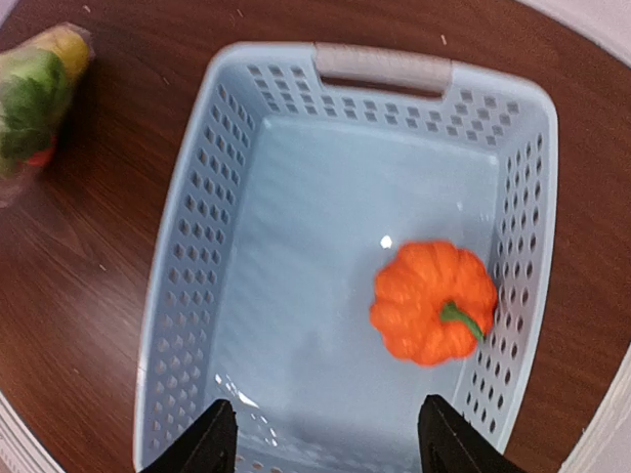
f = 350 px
Prompt: Give me the range from the camera to pixel (x=206, y=207). Use a full sentence.
Response: Seen from the camera, pixel (x=206, y=207) lies at a depth of 21.7 centimeters.

Prompt: What's the spatial distance between pixel (x=266, y=1) and pixel (x=212, y=161)? Use a full sentence.
Response: Pixel (x=266, y=1) and pixel (x=212, y=161) sit about 21.6 centimeters from each other.

Prompt: Can you tell me whether pixel (x=551, y=66) or pixel (x=266, y=1) is closer to the camera? Use a full sentence.
Response: From the camera's viewpoint, the closer of pixel (x=551, y=66) and pixel (x=266, y=1) is pixel (x=551, y=66).

Prompt: How far away does pixel (x=212, y=161) sit from the point where this was shot? Use a full sentence.
Response: The range from the camera to pixel (x=212, y=161) is 21.2 centimeters.

Prompt: Need depth of pixel (x=309, y=60) from the camera. Use a full sentence.
Response: Pixel (x=309, y=60) sits 18.7 centimeters from the camera.

Prompt: Tell me the distance from the viewpoint to pixel (x=310, y=404). Use a full sentence.
Response: Looking through the camera, pixel (x=310, y=404) is about 24.4 centimeters away.

Prompt: Give the 3D distance separating pixel (x=551, y=66) and pixel (x=309, y=60). Use a full sentence.
Response: The straight-line distance between pixel (x=551, y=66) and pixel (x=309, y=60) is 23.4 centimeters.

